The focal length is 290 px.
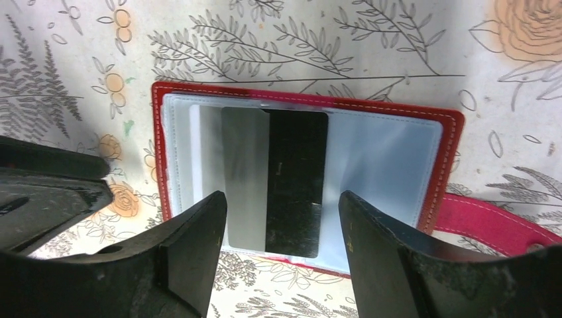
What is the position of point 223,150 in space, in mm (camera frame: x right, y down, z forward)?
(-34, -7, 161)

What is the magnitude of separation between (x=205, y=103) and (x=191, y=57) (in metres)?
0.025

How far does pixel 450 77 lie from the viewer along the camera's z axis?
0.125 metres

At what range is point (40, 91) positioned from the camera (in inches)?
7.30

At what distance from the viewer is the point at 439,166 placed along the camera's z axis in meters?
0.138

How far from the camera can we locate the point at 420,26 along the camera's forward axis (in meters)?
0.121

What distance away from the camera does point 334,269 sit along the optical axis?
17.4cm

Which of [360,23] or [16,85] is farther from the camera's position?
[16,85]

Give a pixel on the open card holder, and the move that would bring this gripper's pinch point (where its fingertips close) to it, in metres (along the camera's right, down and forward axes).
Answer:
(159, 152), offset (-0.075, -0.024, 0.026)

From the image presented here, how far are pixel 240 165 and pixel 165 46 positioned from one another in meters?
0.076

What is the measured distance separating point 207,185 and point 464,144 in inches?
5.44

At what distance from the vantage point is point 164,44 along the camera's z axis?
0.153 meters

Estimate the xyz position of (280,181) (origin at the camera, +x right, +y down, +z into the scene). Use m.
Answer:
(-0.002, 0.010, 0.159)

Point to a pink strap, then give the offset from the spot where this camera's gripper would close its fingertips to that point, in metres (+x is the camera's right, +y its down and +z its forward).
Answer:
(484,214), offset (0.101, 0.008, -0.008)

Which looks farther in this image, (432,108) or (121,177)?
(121,177)

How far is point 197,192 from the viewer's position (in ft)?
0.575

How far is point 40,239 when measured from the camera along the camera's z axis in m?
0.146

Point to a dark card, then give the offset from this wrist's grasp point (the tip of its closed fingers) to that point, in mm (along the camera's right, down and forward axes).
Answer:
[295, 182], offset (7, -7, 8)

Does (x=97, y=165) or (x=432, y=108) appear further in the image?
(x=97, y=165)

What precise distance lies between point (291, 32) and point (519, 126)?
0.110 meters
